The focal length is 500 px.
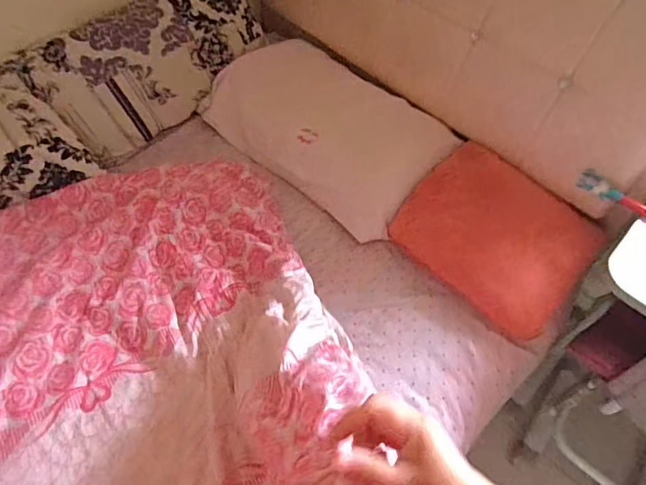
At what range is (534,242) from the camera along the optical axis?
1066mm

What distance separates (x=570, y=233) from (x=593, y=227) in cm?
4.6

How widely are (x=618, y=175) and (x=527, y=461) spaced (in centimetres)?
77.6

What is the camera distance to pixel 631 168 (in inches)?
39.90

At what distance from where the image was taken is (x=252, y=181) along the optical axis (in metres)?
1.149

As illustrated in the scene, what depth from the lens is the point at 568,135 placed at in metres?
1.055

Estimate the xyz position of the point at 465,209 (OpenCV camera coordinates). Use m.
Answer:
(0.314, -0.074, 1.108)

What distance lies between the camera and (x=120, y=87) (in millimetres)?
1146

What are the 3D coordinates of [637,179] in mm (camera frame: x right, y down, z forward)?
(640, -128, 1019)

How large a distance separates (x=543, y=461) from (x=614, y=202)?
722 millimetres

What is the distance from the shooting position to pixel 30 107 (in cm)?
105.1

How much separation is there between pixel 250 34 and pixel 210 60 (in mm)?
146

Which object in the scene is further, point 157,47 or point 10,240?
point 157,47

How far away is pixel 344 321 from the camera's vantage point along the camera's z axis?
1007 millimetres

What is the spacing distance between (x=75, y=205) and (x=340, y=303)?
586 millimetres

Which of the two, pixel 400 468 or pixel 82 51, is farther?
pixel 82 51

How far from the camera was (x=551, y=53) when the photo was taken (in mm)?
1011

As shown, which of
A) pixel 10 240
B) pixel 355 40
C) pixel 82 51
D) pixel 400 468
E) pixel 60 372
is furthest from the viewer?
pixel 355 40

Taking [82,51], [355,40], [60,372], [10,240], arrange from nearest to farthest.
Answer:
[60,372] → [10,240] → [82,51] → [355,40]

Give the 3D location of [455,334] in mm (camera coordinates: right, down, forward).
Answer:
(267, 186, 1010)

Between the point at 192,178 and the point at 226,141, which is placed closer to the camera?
the point at 192,178

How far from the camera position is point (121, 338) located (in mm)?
927

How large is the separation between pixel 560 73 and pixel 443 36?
0.281 m
